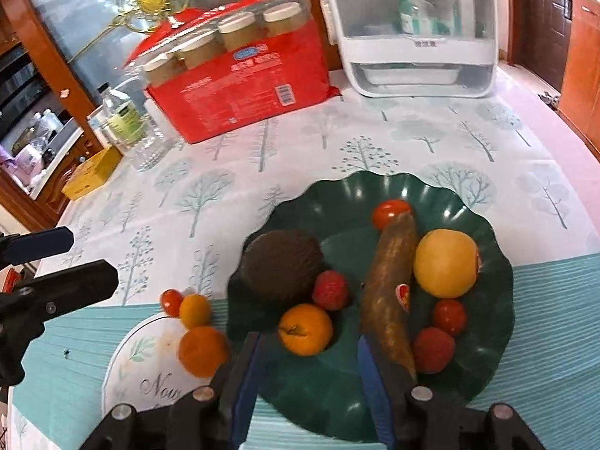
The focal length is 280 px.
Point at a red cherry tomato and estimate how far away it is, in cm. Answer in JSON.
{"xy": [388, 209], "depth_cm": 23.9}
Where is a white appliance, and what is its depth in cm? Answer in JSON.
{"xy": [447, 40], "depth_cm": 26.3}
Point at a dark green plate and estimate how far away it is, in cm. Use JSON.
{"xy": [319, 393], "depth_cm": 19.4}
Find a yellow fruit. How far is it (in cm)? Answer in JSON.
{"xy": [447, 258], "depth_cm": 18.4}
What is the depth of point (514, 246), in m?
0.221
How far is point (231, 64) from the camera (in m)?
0.328
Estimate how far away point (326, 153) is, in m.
0.347
